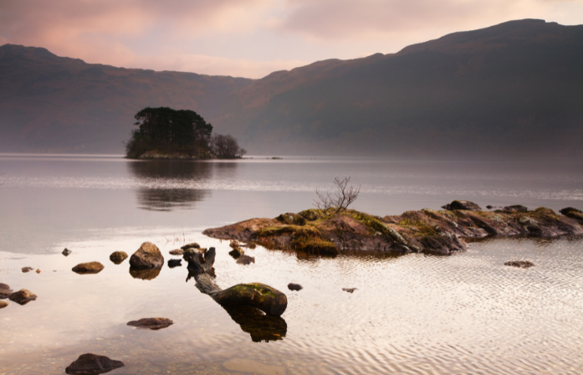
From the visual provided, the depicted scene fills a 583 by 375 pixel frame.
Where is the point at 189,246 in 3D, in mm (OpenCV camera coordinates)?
(-4284, 2475, 16984)

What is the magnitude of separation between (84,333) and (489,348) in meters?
8.21

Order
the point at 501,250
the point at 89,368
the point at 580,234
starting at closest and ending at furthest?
the point at 89,368 → the point at 501,250 → the point at 580,234

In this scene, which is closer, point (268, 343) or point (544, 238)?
point (268, 343)

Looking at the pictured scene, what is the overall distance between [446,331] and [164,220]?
20695mm

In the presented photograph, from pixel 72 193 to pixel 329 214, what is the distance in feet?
112

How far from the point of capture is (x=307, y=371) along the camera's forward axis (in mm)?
7035

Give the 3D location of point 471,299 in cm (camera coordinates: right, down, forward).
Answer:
(486, 302, 1093)

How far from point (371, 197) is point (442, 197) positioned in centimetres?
930

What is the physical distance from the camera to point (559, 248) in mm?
18078

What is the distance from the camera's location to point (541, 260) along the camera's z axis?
51.2ft

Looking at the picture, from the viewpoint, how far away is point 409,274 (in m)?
13.3

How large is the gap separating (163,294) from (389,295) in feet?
20.3

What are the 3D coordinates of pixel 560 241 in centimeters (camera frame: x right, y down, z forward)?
(1318, 264, 1980)

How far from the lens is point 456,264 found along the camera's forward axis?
14.8 meters

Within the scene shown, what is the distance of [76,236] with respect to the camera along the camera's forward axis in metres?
20.1

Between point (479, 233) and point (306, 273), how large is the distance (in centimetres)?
1229

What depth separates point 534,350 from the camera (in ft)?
26.2

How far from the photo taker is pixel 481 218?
2286 cm

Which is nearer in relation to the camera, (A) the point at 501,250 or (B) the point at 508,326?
(B) the point at 508,326

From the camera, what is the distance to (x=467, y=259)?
15656 mm

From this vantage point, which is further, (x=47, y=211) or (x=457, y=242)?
(x=47, y=211)

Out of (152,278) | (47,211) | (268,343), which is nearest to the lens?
(268,343)
